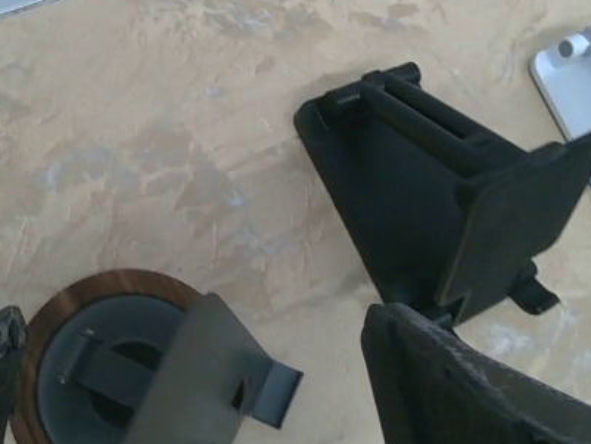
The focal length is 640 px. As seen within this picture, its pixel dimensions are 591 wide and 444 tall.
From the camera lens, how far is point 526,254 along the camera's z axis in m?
0.274

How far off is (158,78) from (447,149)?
136mm

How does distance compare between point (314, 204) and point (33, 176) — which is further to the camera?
point (314, 204)

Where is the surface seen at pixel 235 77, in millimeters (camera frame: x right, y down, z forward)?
(-30, -70, 305)

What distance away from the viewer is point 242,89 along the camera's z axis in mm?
305

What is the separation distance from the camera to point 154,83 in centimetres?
29.2

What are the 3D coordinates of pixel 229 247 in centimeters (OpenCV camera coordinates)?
(-3.0, 1.1, 28.2)

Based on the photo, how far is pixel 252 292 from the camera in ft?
0.921

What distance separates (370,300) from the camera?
29.7 centimetres

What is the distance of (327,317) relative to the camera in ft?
0.947

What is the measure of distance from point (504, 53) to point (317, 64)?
0.113m

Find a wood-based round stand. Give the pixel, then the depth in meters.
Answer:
[182, 421], 0.196 meters

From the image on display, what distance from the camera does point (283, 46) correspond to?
0.318 metres

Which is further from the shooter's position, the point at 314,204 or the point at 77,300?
the point at 314,204

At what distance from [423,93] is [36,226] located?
17.6 cm

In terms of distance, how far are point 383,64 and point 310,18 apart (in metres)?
0.045

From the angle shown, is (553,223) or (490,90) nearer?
(553,223)

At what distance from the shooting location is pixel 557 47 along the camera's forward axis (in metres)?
0.355
